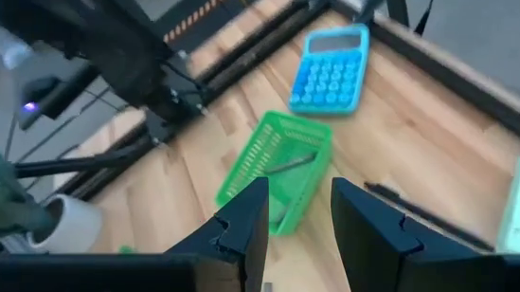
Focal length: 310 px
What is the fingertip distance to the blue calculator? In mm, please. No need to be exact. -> 373
